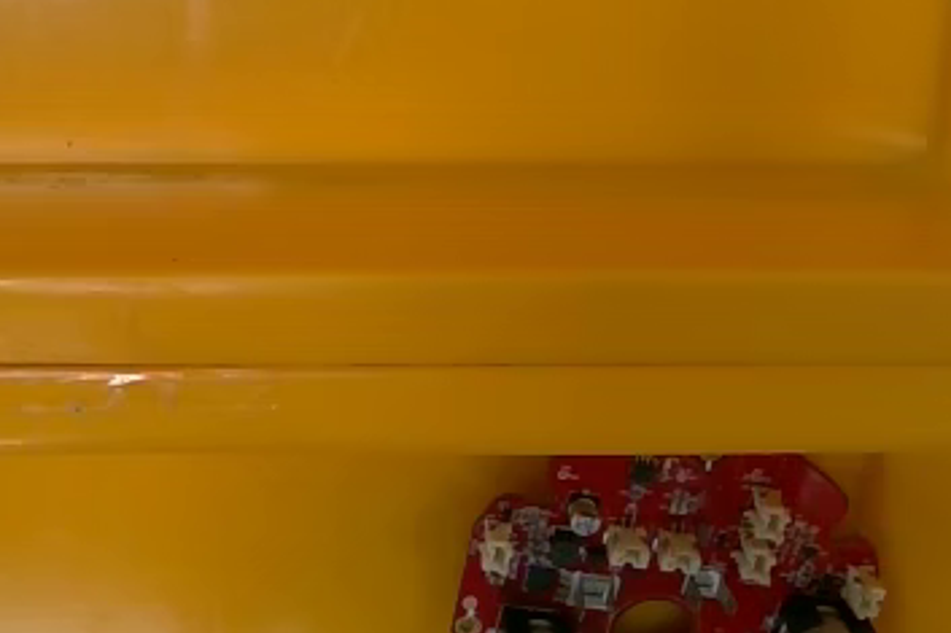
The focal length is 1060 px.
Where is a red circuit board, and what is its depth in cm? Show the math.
Position in the image: (637, 575)
Endpoints: (471, 552), (878, 593)
Apparent size = √((878 - 471)² + (593 - 552)²) = 409 px
True size ≈ 8.8 cm
Depth = focal length × true size / apparent size = 1060 × 8.8 / 409 = 22.8 cm
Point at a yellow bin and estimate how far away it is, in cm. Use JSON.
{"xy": [189, 20], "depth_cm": 21.6}
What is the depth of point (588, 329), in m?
0.164
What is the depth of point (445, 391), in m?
0.167
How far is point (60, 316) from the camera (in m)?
0.165
